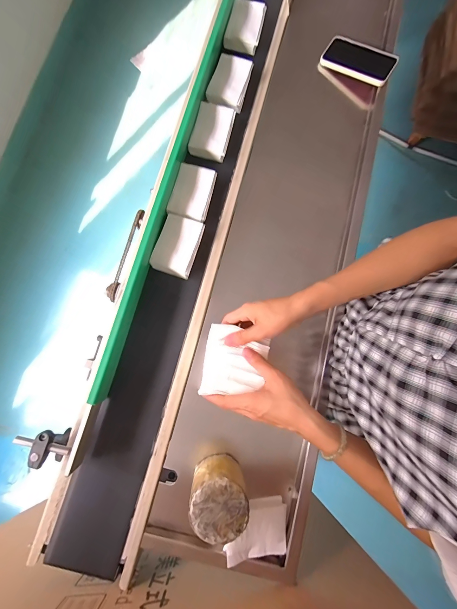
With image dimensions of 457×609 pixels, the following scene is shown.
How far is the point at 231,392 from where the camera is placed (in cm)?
41.6

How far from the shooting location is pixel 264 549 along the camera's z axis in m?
0.432

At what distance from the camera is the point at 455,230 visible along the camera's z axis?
326 mm

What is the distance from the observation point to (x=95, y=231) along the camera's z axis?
5.344 ft

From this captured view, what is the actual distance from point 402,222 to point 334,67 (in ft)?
4.781

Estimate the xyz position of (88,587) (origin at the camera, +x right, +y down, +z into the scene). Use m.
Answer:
(-0.230, 0.465, 0.445)

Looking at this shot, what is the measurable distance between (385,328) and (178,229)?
38.6cm

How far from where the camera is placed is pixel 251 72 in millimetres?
577

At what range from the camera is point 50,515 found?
0.449 m

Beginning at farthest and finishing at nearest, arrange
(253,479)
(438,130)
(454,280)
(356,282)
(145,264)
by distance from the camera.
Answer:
(438,130), (253,479), (145,264), (356,282), (454,280)

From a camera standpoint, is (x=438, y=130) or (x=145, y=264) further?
(x=438, y=130)

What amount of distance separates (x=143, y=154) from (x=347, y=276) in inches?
65.84

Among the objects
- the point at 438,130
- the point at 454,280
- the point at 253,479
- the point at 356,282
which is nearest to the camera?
the point at 454,280

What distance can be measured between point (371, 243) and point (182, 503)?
71.87 inches

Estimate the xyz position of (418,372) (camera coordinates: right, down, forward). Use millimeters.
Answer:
(175, 62, 249)

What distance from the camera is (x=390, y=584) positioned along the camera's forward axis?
1.299 feet

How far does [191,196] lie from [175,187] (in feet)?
0.128

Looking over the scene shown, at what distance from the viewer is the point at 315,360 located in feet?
1.876

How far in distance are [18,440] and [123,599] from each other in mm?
291

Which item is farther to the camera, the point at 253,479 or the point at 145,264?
the point at 253,479

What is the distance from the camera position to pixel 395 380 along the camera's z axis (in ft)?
0.877

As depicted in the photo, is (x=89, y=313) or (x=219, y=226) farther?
(x=89, y=313)

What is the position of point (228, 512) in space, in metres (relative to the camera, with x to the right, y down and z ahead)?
(0.000, 0.282, 0.366)
